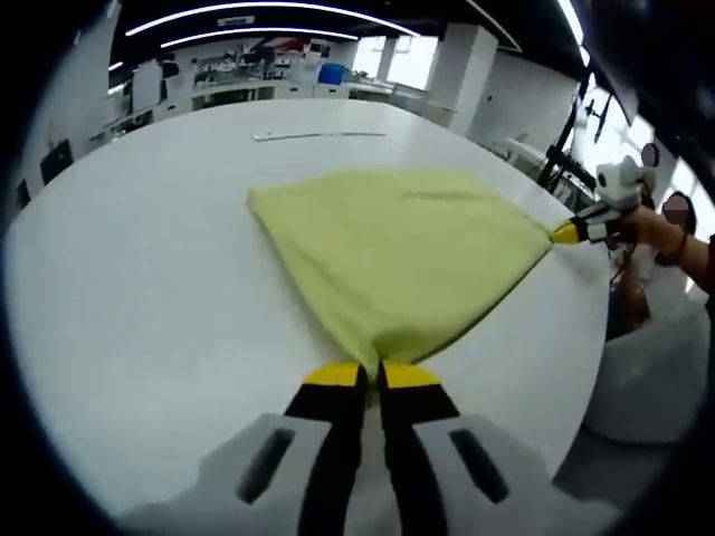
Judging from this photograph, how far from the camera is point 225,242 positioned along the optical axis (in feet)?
0.57

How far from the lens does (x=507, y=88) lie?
3.15m

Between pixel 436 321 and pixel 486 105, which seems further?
pixel 486 105

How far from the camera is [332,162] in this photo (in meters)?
0.32

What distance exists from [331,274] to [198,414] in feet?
0.43

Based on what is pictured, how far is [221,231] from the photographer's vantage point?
18.2cm

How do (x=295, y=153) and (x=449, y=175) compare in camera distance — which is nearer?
(x=295, y=153)

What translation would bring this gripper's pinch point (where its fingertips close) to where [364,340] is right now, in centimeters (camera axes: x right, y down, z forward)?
(0.0, -0.6, 1.0)

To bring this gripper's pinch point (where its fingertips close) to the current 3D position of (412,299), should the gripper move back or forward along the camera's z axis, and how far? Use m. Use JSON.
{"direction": "forward", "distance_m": 0.040}

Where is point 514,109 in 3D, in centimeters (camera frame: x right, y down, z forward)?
(291.0, -307.8, 327.9)

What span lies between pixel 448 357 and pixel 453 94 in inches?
181.75

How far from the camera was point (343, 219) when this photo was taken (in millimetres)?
220

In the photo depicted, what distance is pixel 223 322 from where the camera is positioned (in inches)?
5.04

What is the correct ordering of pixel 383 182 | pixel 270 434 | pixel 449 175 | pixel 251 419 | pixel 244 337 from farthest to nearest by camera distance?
pixel 449 175 > pixel 383 182 > pixel 244 337 > pixel 251 419 > pixel 270 434

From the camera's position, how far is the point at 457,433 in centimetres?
5.7

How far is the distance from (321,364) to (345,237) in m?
0.11

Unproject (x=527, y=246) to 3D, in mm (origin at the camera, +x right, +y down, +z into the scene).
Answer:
(213, -24, 264)

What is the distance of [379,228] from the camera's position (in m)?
0.22

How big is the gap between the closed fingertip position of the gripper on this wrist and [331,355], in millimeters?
20

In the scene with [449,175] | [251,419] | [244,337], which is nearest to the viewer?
[251,419]

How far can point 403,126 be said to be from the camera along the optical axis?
625mm

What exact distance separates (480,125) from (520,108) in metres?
1.02

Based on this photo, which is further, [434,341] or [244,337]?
[434,341]

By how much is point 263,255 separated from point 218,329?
0.07 meters

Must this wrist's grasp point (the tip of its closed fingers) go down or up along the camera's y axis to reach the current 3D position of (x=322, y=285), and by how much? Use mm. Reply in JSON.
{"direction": "up", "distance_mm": 36}

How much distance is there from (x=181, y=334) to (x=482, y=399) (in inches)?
7.86

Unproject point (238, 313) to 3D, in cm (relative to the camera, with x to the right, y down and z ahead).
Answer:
(-8.4, 3.2, 13.5)
